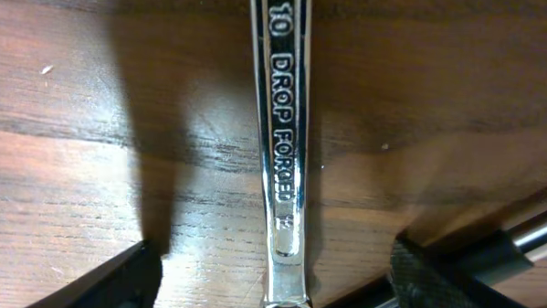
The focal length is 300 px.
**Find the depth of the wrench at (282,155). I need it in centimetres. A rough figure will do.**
Its depth is about 7cm.

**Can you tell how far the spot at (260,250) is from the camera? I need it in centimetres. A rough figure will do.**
It's roughly 10cm from the lens.

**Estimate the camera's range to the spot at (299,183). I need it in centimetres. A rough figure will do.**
7cm from the camera.

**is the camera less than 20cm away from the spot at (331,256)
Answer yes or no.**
Yes

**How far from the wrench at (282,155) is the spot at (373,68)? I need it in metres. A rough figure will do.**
It comes to 0.03m.

